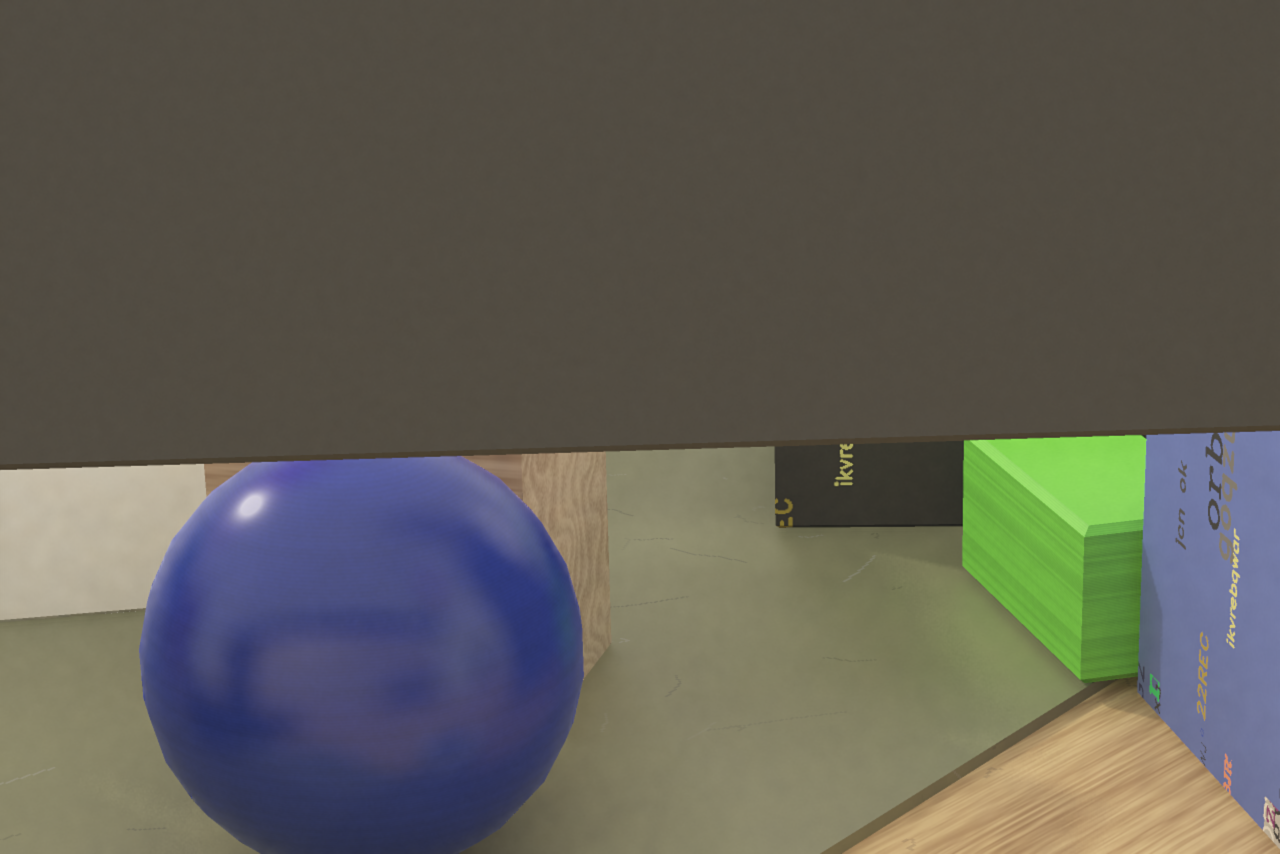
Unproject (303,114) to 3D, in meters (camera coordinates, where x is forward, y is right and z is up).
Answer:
(0.278, -0.034, 0.032)

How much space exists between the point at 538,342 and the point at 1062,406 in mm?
56

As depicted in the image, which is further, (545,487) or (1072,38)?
(545,487)

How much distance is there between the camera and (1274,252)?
28.5 centimetres

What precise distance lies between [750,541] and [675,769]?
0.107m

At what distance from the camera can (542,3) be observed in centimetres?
27.5

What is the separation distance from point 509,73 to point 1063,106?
5.7 cm

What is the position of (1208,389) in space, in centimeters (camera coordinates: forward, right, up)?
(28.9, 6.1, 0.4)

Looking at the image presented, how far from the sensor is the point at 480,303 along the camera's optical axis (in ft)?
0.934

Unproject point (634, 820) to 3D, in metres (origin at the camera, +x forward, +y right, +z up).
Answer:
(0.430, -0.001, -0.062)

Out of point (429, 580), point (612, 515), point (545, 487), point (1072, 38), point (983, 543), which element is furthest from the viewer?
point (612, 515)

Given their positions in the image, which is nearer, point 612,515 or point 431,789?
point 431,789

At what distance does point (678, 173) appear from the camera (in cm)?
28.1

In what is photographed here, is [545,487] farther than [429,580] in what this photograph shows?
Yes

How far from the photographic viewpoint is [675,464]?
1.946 ft

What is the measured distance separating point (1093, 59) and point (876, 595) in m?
0.250

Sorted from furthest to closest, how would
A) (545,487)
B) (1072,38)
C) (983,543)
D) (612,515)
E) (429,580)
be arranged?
(612,515), (983,543), (545,487), (429,580), (1072,38)

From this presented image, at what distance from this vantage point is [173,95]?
277 mm

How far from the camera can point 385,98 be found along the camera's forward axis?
27.8 centimetres

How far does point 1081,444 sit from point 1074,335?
0.224 m

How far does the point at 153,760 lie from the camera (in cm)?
45.5

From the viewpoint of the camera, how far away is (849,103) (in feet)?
0.915

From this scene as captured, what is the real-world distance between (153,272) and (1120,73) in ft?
0.335
